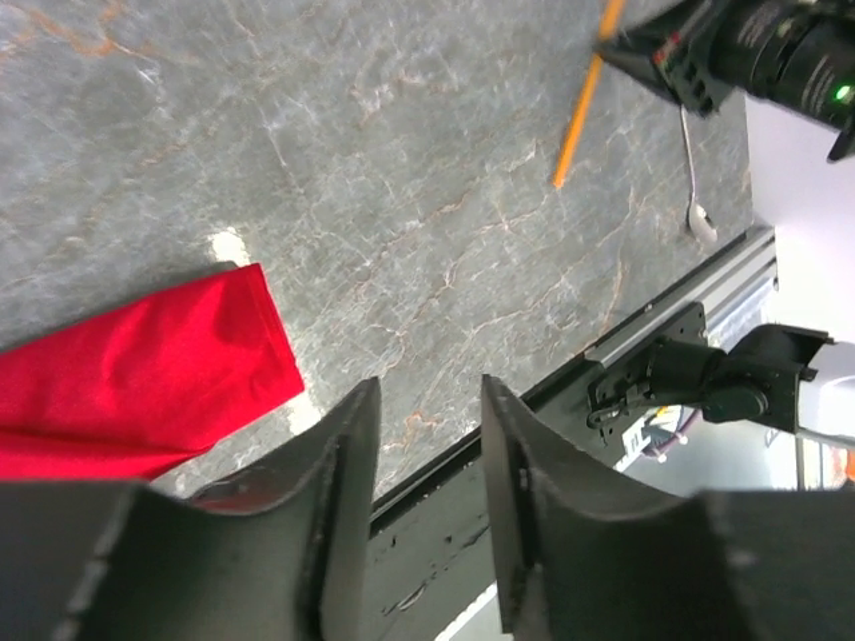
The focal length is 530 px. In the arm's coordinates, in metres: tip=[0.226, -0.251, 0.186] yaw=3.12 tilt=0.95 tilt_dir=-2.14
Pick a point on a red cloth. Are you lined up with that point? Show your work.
Red cloth: at (128, 393)
Spot straight below the gripper: (258, 332)
Error right in the image ≈ -0.060 m
Error up in the image ≈ -0.024 m
Image right, in the arm's axes = (cos(yaw), sin(yaw)) = (cos(3.12), sin(3.12)) = (-1.000, 0.022)
Image up, in the arm's axes = (-sin(yaw), cos(yaw)) = (-0.022, -1.000)
Move = error right · image right + error up · image up = -0.060 · (-1.000, 0.022) + (-0.024) · (-0.022, -1.000) = (0.061, 0.023) m
New position = tip + move = (0.226, -0.251) + (0.061, 0.023) = (0.287, -0.228) m
Distance to move = √(0.061² + 0.023²) = 0.065 m
Lined up (within 0.02 m)? 0.065 ≥ 0.02, so no
